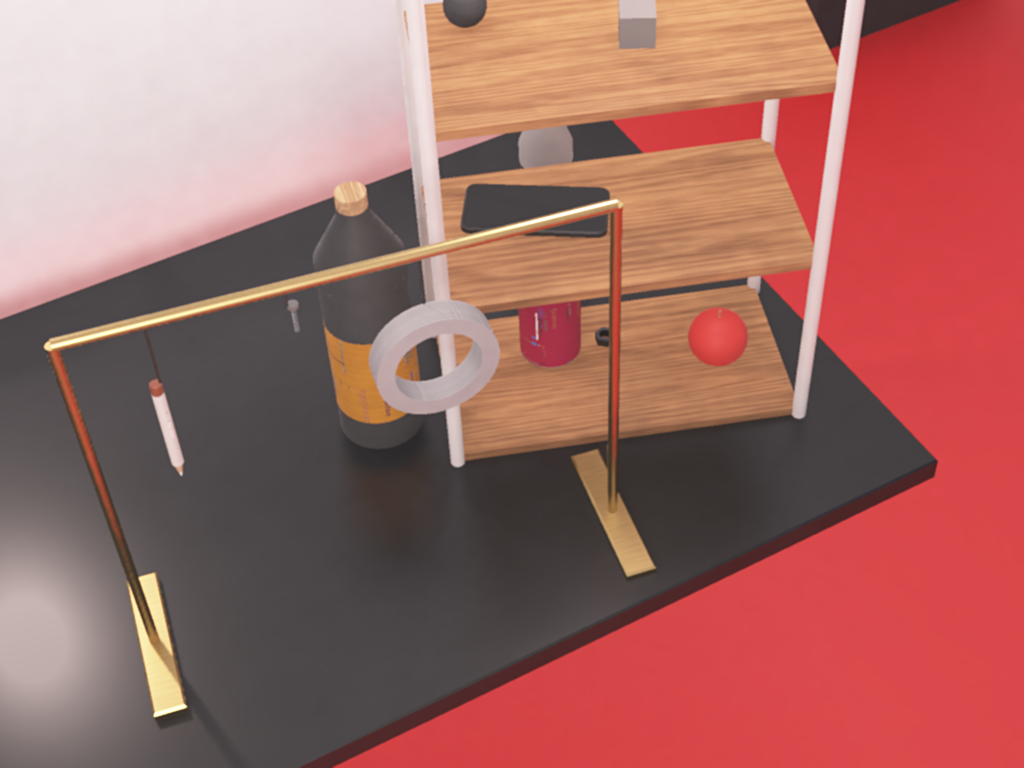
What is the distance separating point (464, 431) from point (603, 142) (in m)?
0.506

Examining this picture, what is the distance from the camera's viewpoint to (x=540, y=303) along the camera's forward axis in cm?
152.6

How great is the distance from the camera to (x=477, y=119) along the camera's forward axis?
4.500 feet

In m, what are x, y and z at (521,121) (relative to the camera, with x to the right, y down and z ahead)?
(0.008, -0.221, 1.368)

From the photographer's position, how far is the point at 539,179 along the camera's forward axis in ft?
5.369

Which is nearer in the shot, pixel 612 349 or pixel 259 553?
pixel 612 349

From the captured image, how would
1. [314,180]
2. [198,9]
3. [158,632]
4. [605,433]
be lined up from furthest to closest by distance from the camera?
[314,180] > [198,9] > [605,433] > [158,632]

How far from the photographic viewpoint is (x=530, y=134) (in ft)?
5.831

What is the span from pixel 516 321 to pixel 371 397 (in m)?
0.234

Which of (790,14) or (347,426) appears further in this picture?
(347,426)

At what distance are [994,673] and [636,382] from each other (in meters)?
0.857

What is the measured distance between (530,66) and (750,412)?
471 millimetres

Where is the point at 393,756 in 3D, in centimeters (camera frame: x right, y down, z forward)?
(-16.1, 50.5, 220.4)

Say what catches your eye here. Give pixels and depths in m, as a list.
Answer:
- phone (531,204): 1.598 m
- pen (166,424): 1.322 m

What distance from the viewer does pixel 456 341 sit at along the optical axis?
1.777m

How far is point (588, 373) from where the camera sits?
1737 millimetres

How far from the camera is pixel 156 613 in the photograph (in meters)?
1.543

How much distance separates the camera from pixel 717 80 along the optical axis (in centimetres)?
139.6
